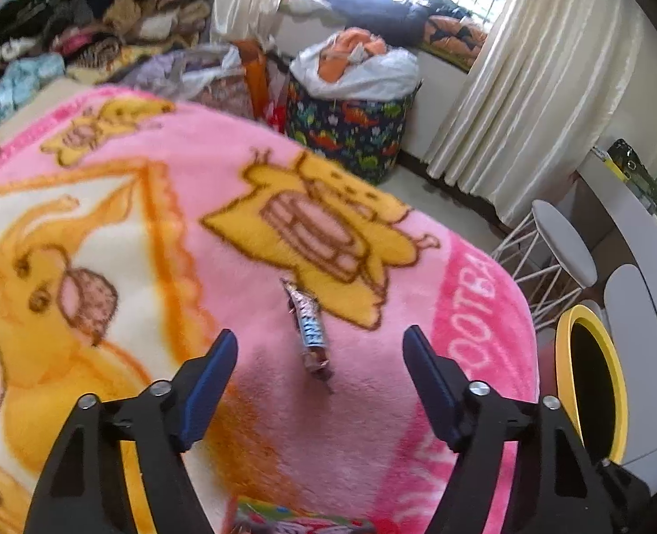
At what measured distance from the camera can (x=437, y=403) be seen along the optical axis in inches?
3.01

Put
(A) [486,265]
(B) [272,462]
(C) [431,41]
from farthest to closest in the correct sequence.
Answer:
(C) [431,41]
(A) [486,265]
(B) [272,462]

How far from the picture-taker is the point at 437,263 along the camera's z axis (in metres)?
0.261

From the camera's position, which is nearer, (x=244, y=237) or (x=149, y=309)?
(x=149, y=309)

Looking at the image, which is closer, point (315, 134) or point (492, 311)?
point (492, 311)

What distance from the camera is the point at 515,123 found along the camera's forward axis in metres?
0.885

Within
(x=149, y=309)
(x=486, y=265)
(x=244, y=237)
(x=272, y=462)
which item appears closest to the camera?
(x=272, y=462)

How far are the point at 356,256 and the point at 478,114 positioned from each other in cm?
113.9

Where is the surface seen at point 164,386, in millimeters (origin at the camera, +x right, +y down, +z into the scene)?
(-48, 36, 65)

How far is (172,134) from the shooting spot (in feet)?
0.905

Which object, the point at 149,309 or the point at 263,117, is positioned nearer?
the point at 149,309

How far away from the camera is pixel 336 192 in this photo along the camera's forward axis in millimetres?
263

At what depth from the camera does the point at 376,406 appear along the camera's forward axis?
16.1 cm

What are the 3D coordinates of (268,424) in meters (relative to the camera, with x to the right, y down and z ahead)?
(-0.033, 0.088, 0.133)

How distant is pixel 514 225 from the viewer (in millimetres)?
1148

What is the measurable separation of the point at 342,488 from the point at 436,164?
129.7cm

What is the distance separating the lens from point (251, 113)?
116.6cm

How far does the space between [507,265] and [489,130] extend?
634 mm

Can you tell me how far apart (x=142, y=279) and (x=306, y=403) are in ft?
0.446

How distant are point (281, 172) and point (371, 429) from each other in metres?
0.235

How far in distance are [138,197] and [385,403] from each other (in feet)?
0.871

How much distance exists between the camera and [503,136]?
95.2 cm

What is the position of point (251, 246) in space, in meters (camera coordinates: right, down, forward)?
(-0.056, -0.015, 0.197)
